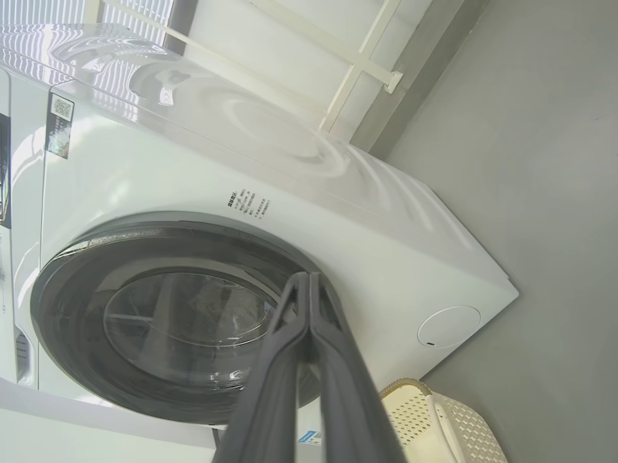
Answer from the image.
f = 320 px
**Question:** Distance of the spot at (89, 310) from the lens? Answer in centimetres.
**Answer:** 44.9 cm.

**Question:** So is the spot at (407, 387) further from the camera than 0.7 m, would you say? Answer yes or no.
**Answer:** No.

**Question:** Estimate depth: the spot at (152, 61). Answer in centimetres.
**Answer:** 57.2 cm.

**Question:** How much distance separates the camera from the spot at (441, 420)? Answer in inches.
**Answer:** 17.0 in.

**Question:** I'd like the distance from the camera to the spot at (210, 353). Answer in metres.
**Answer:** 0.592 m.

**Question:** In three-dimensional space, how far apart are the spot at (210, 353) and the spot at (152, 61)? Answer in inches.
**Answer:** 21.6 in.

